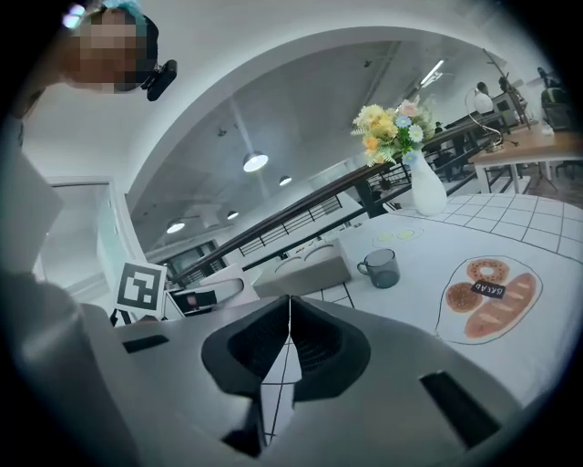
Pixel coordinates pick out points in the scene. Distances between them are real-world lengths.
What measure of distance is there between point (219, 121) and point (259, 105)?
861 millimetres

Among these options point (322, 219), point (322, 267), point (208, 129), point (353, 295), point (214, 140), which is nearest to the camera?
point (353, 295)

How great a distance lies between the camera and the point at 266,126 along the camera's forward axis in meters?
2.930

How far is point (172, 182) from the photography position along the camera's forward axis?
109.38 inches

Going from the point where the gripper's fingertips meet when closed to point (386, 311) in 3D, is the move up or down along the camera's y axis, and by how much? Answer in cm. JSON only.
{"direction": "down", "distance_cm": 6.4}

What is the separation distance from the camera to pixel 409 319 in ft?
0.416

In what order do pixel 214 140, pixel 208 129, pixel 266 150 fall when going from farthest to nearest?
1. pixel 266 150
2. pixel 214 140
3. pixel 208 129

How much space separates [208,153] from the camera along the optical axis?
8.965 feet

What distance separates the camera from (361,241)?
425 millimetres

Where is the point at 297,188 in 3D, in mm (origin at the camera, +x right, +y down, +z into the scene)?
(231, -1838, 5877)

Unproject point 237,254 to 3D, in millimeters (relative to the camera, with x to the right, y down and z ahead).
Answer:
(-2670, 1193, 6414)

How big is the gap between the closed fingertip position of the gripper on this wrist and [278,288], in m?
0.229

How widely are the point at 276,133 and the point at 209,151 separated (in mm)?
1848

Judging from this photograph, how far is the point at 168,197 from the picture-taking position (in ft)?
10.267

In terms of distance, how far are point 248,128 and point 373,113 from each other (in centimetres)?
344.4

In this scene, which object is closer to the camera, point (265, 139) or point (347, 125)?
point (265, 139)

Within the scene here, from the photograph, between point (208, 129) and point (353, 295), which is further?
point (208, 129)

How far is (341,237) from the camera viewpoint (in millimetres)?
557

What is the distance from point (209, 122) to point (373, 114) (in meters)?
3.035

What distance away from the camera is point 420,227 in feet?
0.950

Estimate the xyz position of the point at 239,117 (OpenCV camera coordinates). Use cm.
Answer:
(-108.6, -232.1, 226.2)

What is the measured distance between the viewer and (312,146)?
468.9 cm

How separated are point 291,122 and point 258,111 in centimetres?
119.2

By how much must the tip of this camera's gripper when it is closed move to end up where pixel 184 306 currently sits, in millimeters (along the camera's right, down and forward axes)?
(-135, 48, 35)

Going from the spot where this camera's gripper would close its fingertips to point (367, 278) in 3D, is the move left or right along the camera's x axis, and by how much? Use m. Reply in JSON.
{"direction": "right", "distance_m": 0.158}

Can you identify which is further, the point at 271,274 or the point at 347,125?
the point at 347,125

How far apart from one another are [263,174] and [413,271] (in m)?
5.621
